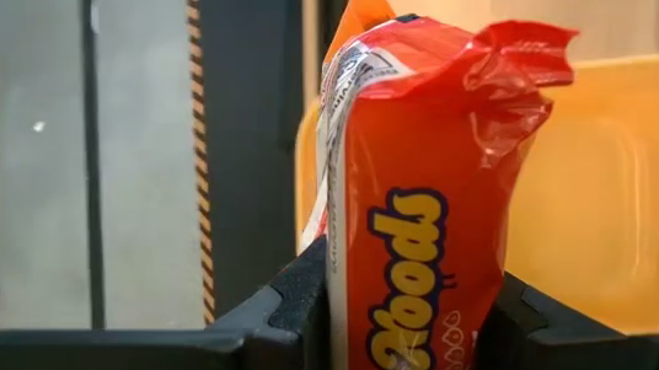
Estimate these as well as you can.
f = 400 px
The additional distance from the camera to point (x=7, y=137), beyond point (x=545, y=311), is 1.66 m.
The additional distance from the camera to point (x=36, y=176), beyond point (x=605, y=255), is 1.42 m.
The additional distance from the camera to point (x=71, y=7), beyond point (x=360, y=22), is 1.49 m.
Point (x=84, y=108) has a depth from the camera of 1.57 m.
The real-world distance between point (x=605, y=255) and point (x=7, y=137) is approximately 2.15 m.
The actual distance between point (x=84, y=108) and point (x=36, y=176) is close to 0.37 m.
